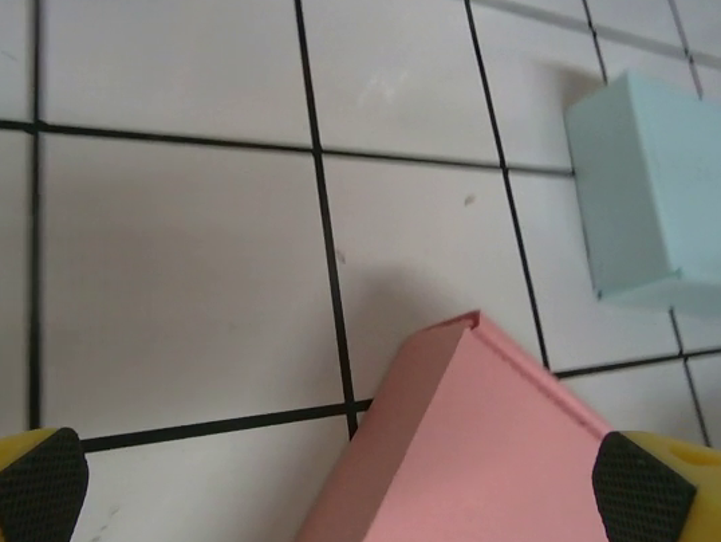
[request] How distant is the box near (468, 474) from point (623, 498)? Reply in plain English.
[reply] About 7.9 cm.
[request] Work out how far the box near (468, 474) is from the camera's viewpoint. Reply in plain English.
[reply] Roughly 16.3 cm.
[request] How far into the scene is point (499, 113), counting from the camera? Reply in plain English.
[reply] I'd say 26.9 cm.
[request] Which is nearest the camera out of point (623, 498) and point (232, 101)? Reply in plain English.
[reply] Point (623, 498) is the nearer one.
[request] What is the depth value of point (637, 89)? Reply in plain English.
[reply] Maybe 25.7 cm.
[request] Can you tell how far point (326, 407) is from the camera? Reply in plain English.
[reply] Its depth is about 18.7 cm.
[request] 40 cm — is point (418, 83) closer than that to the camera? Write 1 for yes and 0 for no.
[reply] 1
